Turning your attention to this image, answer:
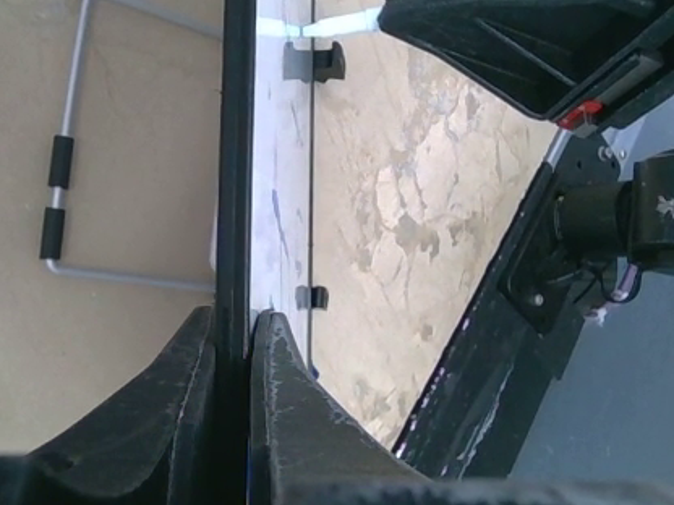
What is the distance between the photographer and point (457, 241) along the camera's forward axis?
549 millimetres

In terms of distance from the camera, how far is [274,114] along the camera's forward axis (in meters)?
0.149

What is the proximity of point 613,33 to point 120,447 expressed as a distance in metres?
0.238

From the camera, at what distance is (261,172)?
0.429 ft

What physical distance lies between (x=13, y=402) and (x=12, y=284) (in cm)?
5.8

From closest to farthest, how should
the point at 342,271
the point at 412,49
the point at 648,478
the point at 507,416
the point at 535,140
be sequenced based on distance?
the point at 342,271 → the point at 412,49 → the point at 507,416 → the point at 535,140 → the point at 648,478

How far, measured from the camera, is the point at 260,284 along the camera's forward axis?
132 mm

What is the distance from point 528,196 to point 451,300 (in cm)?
13.0

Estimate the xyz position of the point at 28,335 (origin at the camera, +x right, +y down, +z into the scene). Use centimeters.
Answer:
(-15.4, 4.2, 33.7)

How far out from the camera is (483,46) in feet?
0.914

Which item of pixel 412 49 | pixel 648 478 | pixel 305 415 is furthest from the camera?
pixel 648 478

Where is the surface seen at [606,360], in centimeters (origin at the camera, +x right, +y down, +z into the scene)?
(24.7, 9.8, 66.9)

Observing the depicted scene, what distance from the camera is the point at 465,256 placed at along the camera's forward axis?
0.556m

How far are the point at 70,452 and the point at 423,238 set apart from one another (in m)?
0.462

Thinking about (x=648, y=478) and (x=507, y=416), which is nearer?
(x=507, y=416)

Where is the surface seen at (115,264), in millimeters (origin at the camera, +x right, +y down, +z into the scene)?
(-119, 7, 367)

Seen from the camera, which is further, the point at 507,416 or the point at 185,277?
the point at 507,416

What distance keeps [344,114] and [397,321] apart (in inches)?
5.98

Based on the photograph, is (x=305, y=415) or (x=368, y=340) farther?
(x=368, y=340)

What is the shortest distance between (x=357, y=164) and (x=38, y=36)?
22.5 centimetres

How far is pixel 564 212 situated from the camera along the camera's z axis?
60.2 cm

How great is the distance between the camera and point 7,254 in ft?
1.083

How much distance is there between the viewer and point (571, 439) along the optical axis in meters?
0.631
